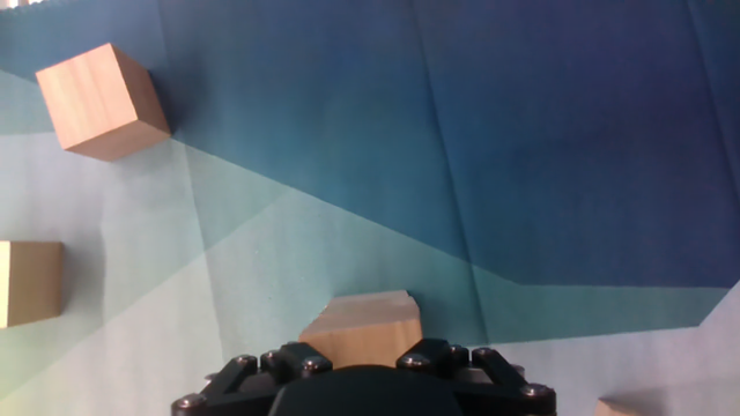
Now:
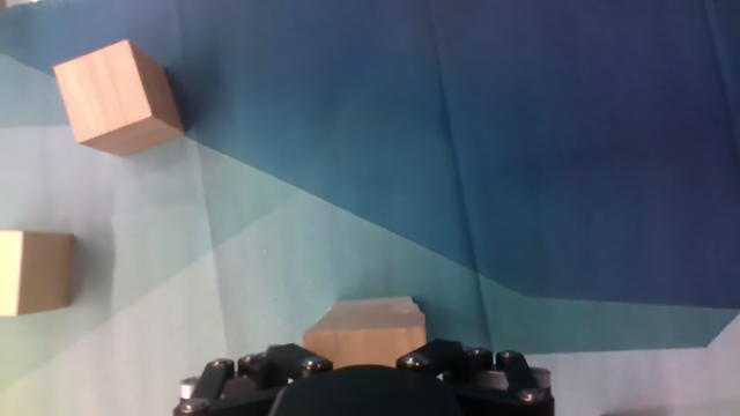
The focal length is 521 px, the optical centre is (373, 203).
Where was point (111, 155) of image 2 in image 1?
[97, 160]
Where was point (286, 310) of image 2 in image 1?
[281, 309]
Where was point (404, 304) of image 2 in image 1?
[399, 298]
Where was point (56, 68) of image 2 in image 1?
[38, 74]
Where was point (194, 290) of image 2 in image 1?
[188, 293]
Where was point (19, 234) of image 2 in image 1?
[6, 244]
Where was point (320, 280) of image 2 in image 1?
[314, 277]
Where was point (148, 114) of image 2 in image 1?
[134, 118]
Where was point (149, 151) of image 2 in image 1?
[136, 155]
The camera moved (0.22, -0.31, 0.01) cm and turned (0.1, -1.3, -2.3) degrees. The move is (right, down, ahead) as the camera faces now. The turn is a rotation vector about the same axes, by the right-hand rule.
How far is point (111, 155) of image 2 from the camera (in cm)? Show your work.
Same point in image 1: (97, 160)
Lens distortion: small
Corrected for the turn = (97, 160) rotated by (-0.1, 1.3, 2.3) degrees = (114, 151)
Disparity in y = 151 − 155 = -4 px, too small to triangulate
Depth ≈ 43.4 cm
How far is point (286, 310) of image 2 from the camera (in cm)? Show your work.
Same point in image 1: (281, 309)
Lens distortion: small
Corrected for the turn = (281, 309) rotated by (-0.1, 1.3, 2.3) degrees = (289, 306)
Disparity in y = 306 − 310 = -4 px, too small to triangulate
Depth ≈ 41.7 cm
